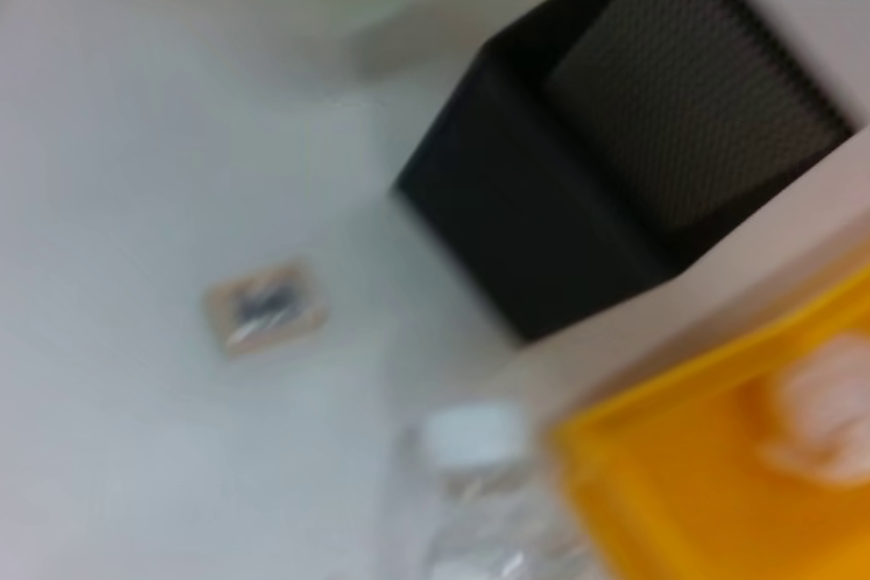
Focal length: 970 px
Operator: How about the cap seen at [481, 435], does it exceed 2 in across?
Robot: No.
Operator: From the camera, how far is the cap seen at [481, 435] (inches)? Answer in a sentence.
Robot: The cap seen at [481, 435] has a depth from the camera of 12.7 in.
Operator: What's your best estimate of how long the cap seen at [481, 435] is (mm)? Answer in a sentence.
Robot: Physically, the cap seen at [481, 435] is about 38 mm in length.
